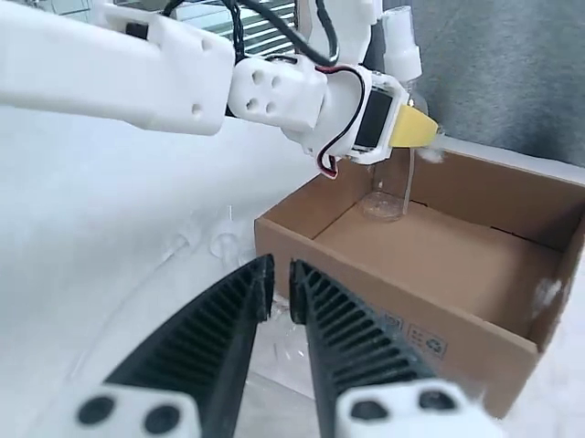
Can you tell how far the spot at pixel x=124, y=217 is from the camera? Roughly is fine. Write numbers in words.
Thirty-nine centimetres.
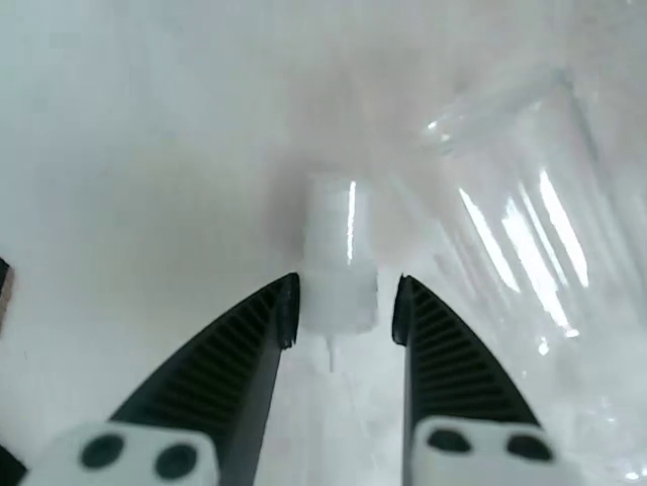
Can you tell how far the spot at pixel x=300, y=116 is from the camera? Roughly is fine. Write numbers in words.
Twelve centimetres.
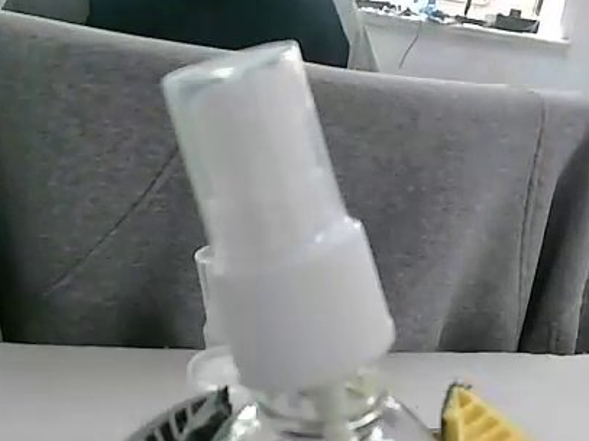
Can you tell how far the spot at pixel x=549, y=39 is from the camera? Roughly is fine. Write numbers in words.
Two hundred sixty-four centimetres.
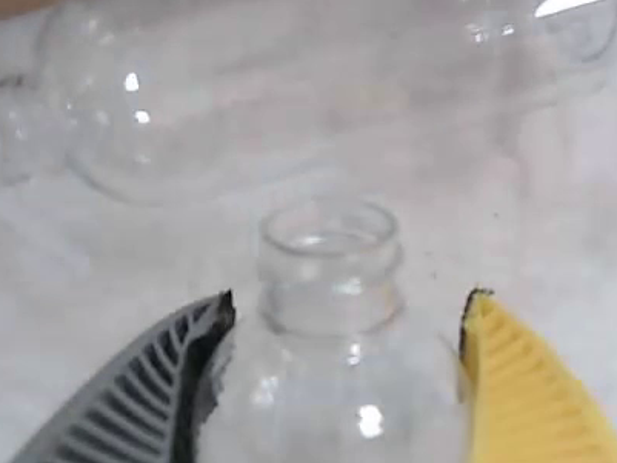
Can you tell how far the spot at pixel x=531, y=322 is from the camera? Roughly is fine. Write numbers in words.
Sixteen centimetres.
